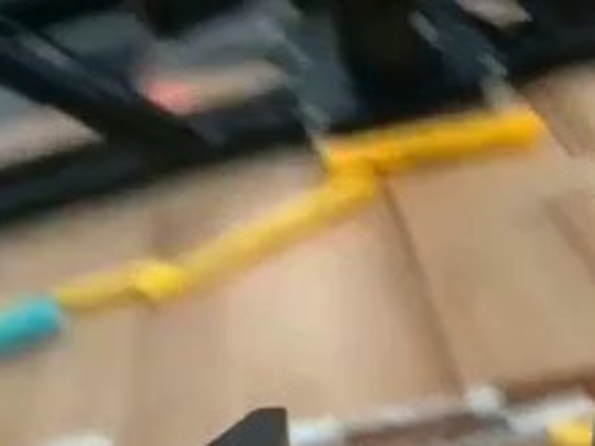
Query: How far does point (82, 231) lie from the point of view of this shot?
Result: about 52.9cm
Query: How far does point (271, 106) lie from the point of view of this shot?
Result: about 55.6cm
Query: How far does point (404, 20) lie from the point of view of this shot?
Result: about 51.8cm
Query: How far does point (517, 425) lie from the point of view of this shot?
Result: about 30.2cm
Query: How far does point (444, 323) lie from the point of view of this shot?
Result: about 36.5cm
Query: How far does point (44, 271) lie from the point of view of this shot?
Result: about 49.9cm
